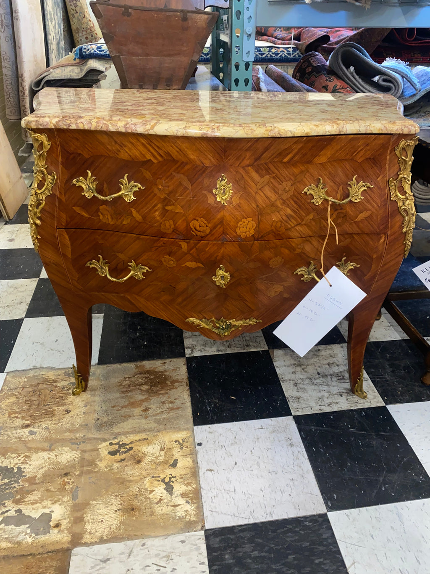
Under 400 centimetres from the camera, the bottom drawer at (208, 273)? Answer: yes
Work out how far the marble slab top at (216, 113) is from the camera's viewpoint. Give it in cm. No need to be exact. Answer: 157
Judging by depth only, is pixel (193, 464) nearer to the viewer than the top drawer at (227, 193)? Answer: no
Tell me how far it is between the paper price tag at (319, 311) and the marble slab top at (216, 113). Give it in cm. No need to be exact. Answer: 66
